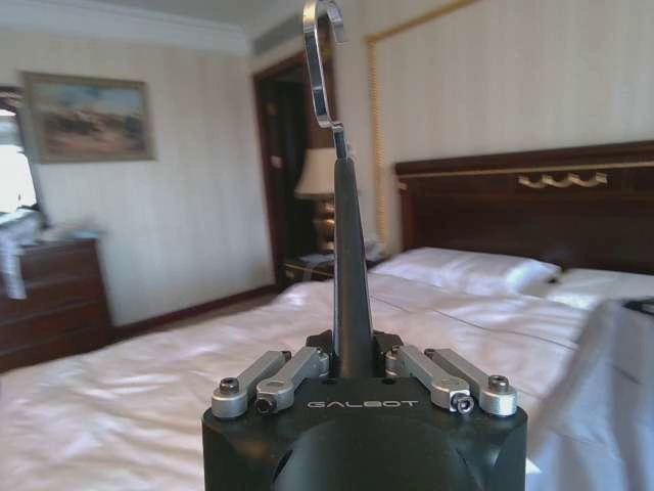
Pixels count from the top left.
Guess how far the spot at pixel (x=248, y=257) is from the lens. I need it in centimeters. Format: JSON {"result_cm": 397.7}
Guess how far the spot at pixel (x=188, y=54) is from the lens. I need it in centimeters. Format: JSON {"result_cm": 341.1}
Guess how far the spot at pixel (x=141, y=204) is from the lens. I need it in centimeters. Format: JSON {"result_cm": 329.5}
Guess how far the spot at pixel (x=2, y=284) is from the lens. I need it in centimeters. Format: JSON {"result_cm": 237.4}
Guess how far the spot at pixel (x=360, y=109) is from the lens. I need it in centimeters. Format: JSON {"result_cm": 277.7}
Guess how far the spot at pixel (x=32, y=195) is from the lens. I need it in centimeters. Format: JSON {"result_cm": 278.9}
